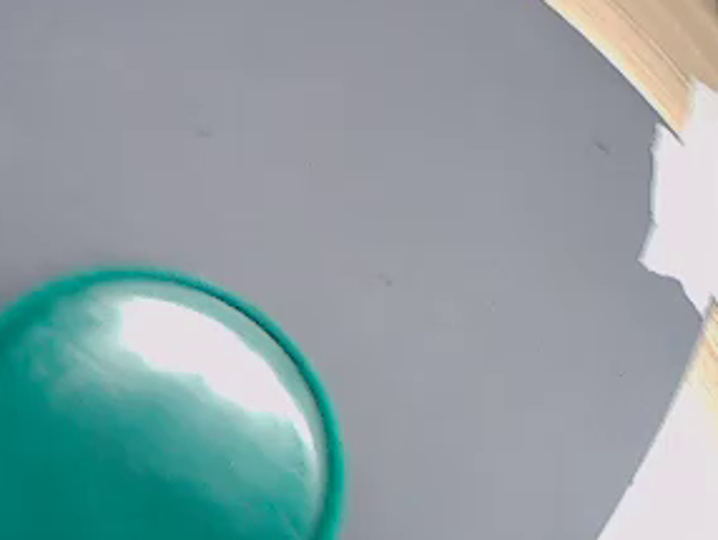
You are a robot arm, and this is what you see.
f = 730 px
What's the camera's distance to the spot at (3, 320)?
0.128 metres
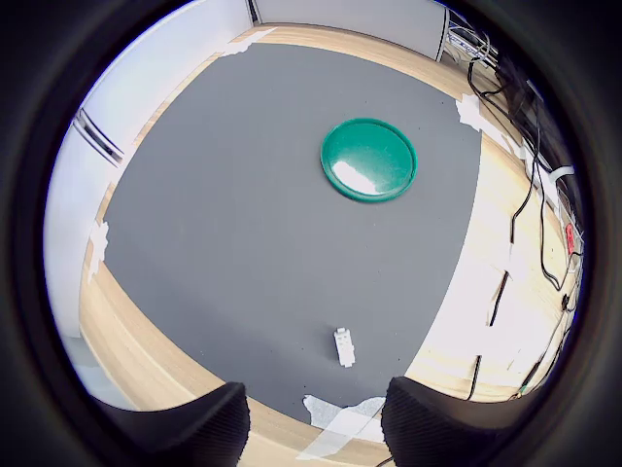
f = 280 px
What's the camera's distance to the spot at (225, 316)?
0.209 metres
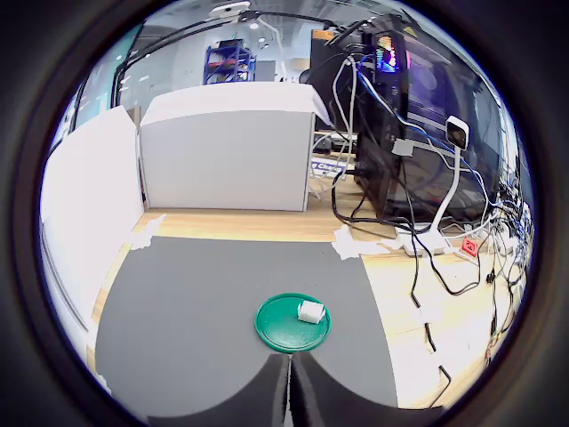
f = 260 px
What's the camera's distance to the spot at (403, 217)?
0.442 metres
